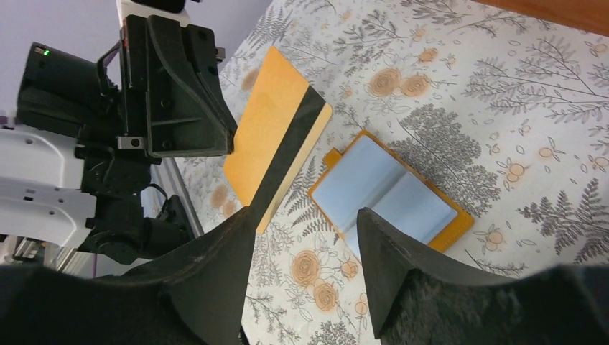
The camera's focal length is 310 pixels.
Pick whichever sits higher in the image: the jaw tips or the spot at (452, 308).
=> the jaw tips
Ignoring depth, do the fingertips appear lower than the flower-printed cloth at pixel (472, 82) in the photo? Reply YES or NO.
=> YES
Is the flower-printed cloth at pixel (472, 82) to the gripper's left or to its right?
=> right
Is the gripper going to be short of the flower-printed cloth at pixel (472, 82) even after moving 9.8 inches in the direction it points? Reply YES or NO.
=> NO
